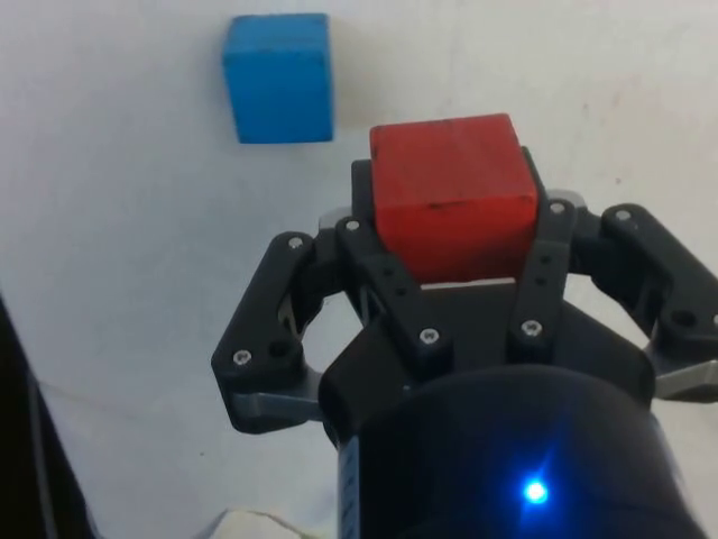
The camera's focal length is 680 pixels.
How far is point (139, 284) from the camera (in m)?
0.485
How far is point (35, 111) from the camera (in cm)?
40.0
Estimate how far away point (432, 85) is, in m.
0.388
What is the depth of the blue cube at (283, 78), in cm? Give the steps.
Actual size ≈ 5.1 cm
Edges: (226, 81), (331, 77)
Size in the image = sqrt((331 - 226)^2 + (81 - 77)^2) = 105 px
Distance from the camera = focal length * actual size / size in the image = 680 * 5.1 / 105 = 33.0 cm
